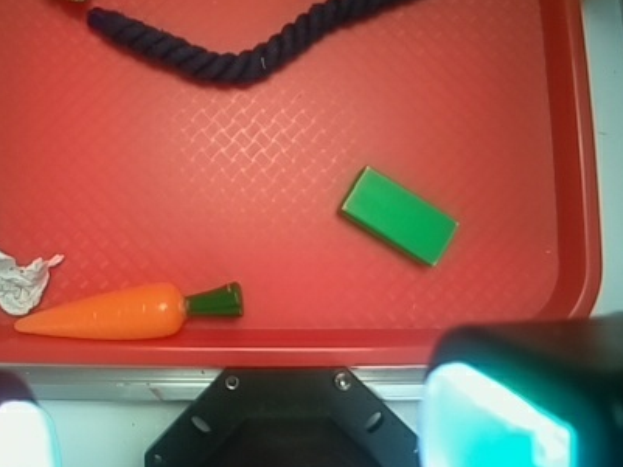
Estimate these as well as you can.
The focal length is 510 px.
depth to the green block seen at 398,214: 11.4 inches
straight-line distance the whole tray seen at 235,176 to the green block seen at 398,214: 3.7 inches
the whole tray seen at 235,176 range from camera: 11.4 inches
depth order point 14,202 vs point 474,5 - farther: Point 474,5
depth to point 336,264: 11.7 inches
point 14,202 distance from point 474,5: 11.7 inches
